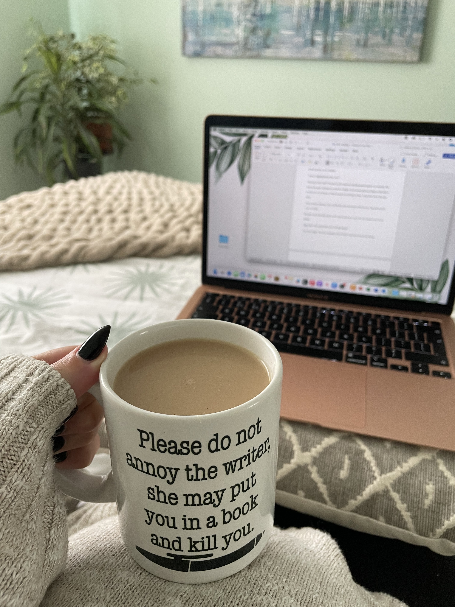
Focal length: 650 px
<question>Which has the larger distance to the camera, the point at (242, 283) or the laptop trackpad?</question>
<answer>the point at (242, 283)</answer>
<question>what depth is the laptop key at pixel (308, 351) at
[centimeters]</question>
<answer>roughly 58.8 cm</answer>
<question>Depth reading at the mug handle? [centimeters]</question>
<answer>roughly 38.6 cm</answer>
<question>Tell me how far into the scene the white ceramic mug sits, measured from the camera. [centimeters]</question>
<answer>roughly 31.9 cm</answer>
